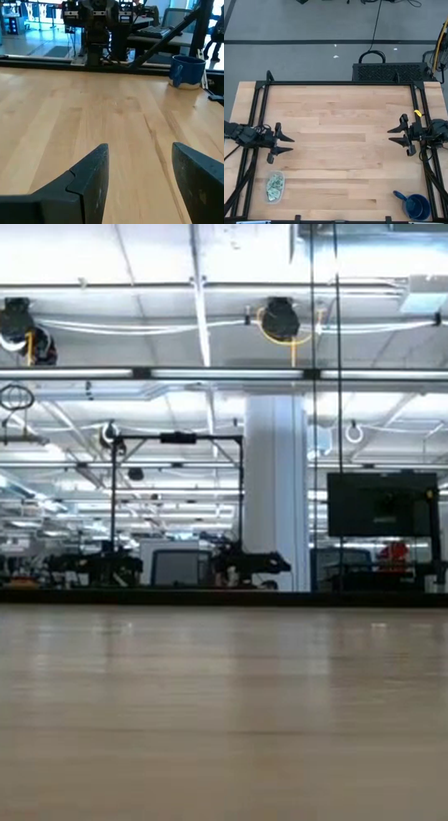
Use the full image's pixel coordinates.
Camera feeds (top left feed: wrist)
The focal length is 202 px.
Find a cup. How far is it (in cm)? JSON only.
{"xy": [188, 69], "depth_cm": 59.9}
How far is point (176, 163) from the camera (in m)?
0.10
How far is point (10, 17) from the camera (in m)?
4.07
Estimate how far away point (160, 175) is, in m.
0.29
